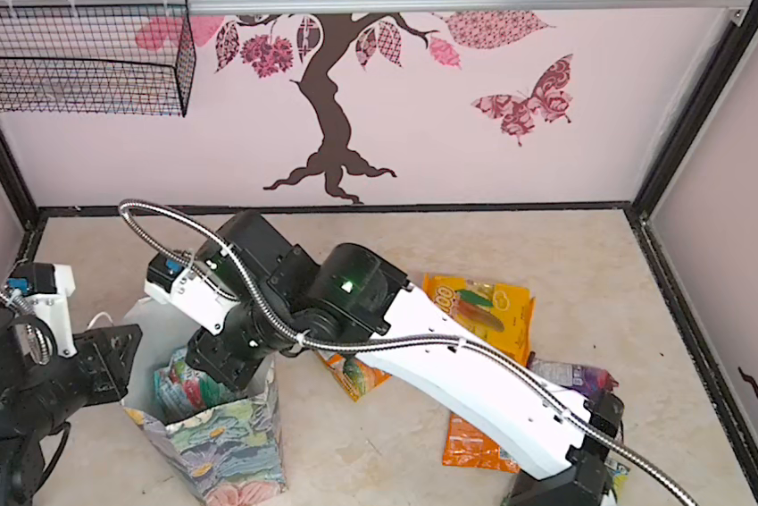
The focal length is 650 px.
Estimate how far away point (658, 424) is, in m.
0.957
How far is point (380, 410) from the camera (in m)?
0.968
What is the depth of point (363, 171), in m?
1.218
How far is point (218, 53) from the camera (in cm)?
103.5
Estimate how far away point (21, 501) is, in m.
0.478
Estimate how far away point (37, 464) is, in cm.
51.2
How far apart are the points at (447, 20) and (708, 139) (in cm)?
50.7
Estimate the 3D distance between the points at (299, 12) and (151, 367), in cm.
57.3
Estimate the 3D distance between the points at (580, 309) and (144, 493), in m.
0.755
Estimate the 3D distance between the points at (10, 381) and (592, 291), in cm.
93.9
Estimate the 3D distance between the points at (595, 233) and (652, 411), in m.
0.366
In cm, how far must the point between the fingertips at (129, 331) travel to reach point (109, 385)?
11.0
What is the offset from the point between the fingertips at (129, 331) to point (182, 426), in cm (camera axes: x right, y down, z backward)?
6.3, 9.7, 3.0
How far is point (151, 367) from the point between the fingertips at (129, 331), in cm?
13.9
